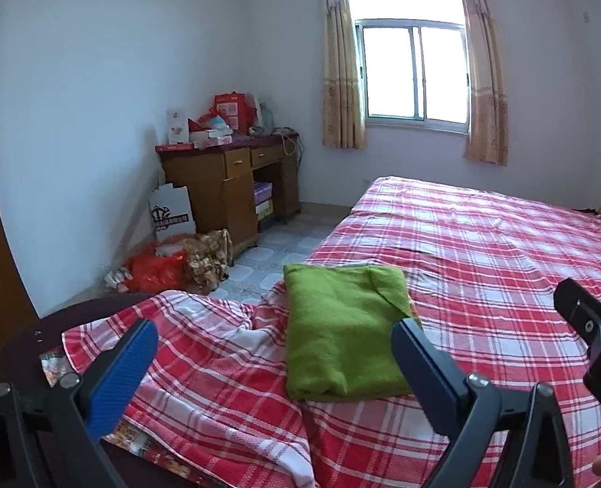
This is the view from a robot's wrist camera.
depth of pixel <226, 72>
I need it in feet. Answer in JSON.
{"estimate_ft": 7.0}

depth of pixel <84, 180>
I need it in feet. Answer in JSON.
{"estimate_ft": 4.0}

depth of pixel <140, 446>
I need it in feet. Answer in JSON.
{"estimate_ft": 0.7}

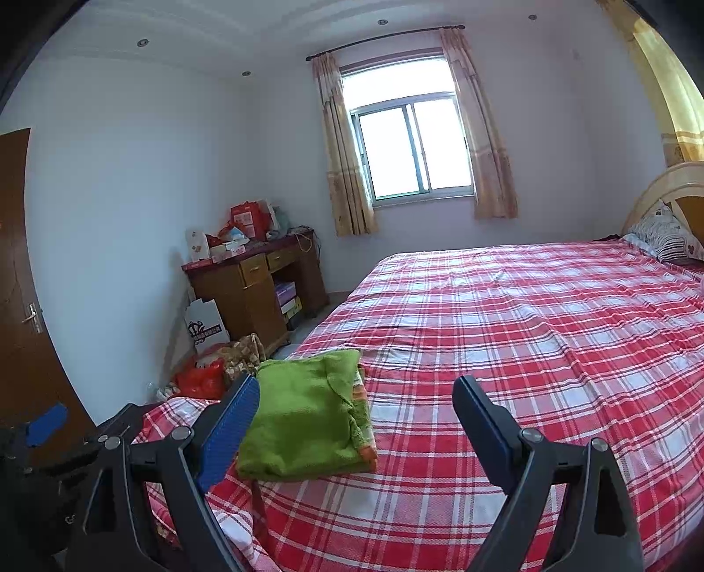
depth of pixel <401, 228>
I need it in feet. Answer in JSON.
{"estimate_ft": 7.6}

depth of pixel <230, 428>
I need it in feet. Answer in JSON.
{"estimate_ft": 0.3}

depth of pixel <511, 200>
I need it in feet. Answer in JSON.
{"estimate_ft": 6.0}

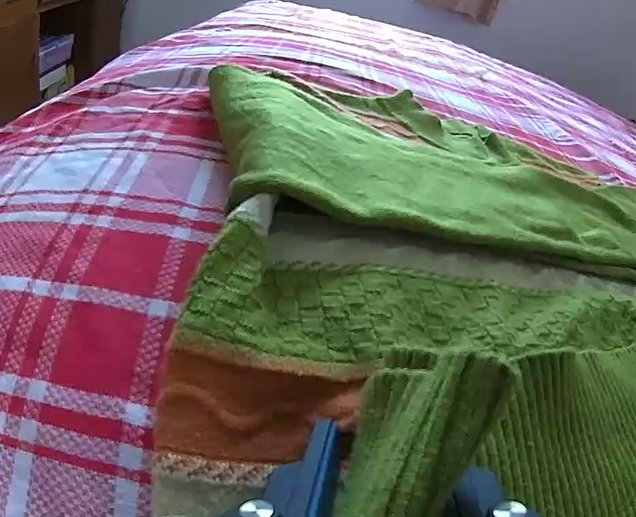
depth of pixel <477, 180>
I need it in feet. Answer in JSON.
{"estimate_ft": 0.8}

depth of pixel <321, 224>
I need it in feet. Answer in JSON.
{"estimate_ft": 0.6}

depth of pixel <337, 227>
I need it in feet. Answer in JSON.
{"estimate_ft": 0.6}

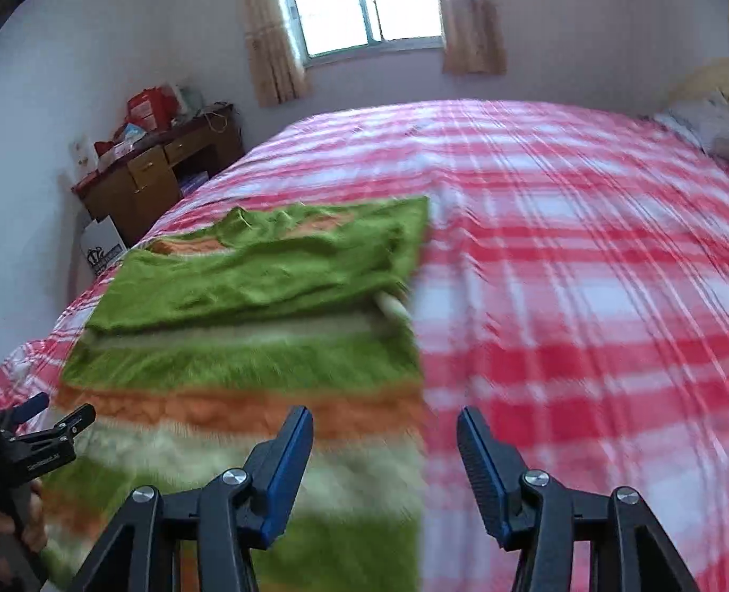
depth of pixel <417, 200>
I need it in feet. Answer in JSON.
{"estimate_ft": 1.1}

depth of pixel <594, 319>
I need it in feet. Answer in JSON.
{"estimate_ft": 0.6}

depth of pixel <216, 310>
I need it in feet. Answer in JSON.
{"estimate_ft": 0.9}

